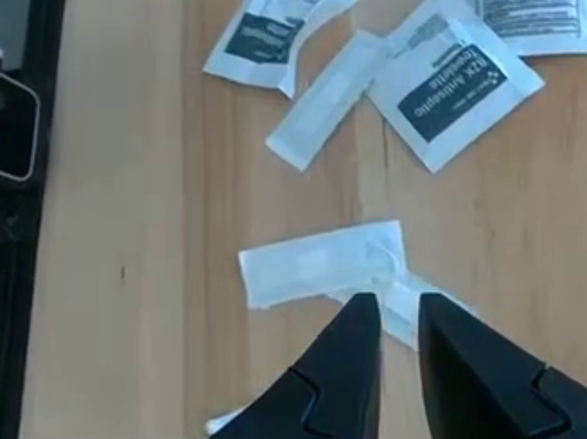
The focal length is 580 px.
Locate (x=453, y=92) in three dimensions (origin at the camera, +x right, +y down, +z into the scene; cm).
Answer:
(5.9, -4.7, 21.0)

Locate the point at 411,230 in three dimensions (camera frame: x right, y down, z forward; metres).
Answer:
(0.042, 0.004, 0.204)

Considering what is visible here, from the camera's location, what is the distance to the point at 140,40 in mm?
272

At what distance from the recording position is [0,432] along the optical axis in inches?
9.37

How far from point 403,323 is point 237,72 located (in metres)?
0.124

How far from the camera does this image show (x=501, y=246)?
19.2cm

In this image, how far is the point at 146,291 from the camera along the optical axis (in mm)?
235

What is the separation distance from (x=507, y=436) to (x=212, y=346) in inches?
6.51

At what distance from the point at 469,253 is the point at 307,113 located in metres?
0.084

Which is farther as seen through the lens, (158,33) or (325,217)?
(158,33)

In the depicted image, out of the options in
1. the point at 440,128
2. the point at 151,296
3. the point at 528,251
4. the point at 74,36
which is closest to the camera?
the point at 528,251

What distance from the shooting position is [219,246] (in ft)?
0.751

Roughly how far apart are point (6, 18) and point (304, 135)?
5.073 ft

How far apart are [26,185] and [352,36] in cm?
14.7

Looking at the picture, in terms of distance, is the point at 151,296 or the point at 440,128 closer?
the point at 440,128

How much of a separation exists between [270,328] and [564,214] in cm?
11.0

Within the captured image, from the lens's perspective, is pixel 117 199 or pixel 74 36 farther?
pixel 74 36

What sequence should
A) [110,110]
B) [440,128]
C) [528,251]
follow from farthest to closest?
[110,110] → [440,128] → [528,251]

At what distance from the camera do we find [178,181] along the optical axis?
24.4 centimetres

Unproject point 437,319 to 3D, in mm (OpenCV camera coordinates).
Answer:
(23, 16, 91)

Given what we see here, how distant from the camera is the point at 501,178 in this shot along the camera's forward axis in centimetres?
19.8

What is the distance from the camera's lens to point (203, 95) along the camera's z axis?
252 mm

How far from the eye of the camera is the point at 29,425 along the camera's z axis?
0.773 feet
